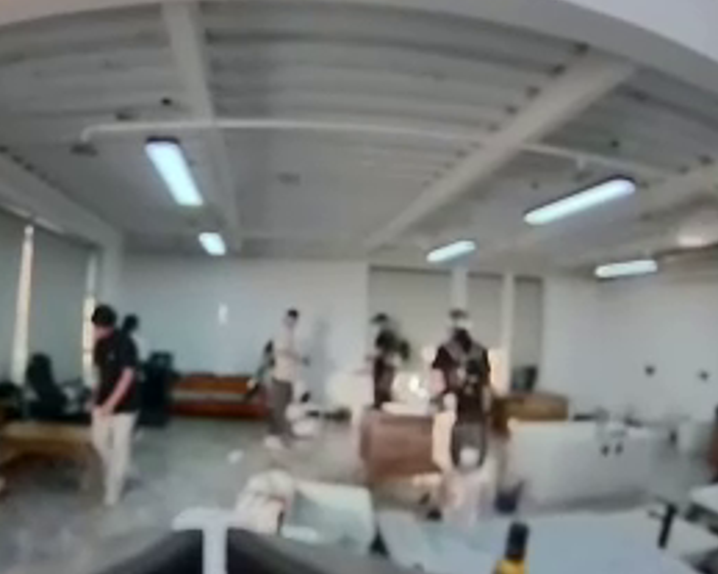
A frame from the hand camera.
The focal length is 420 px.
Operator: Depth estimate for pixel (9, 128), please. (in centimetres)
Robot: 227 cm
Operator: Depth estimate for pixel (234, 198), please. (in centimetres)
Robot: 407 cm
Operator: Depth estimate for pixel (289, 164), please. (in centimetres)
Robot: 363 cm
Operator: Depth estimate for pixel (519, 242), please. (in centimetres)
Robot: 560 cm
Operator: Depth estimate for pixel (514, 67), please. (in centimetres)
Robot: 224 cm
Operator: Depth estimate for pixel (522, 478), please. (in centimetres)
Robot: 396 cm
